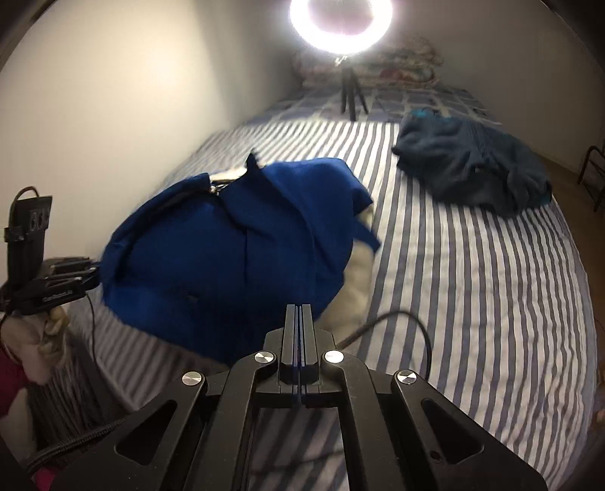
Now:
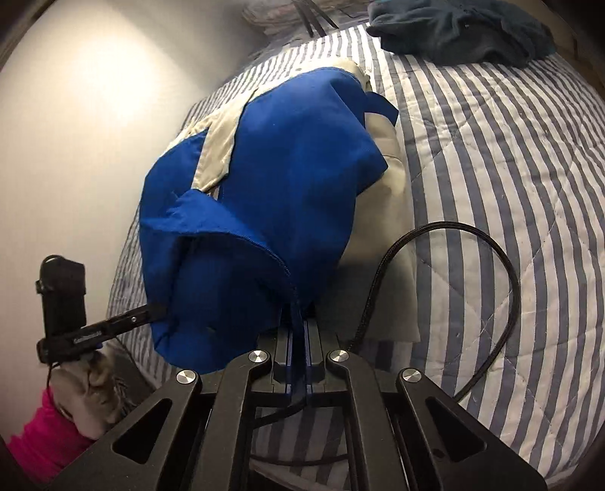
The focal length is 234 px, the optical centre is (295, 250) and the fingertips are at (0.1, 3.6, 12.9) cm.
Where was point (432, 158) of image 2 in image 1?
[392, 295]
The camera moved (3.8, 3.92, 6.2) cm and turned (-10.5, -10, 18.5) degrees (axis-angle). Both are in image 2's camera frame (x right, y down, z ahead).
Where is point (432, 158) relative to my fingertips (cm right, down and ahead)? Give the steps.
Match in image 1: (392, 295)
Lens distortion: too large to triangulate
Depth ≈ 15.2 cm
Right of the camera ≈ 10.9 cm
Down from the camera ≈ -7.4 cm
Offset = (right, down, depth) - fingertips = (10.9, -7.4, 15.2) - (0.1, 3.6, 12.9) = (10.8, -11.0, 2.3) cm
Would closing now pinch that exact spot? no
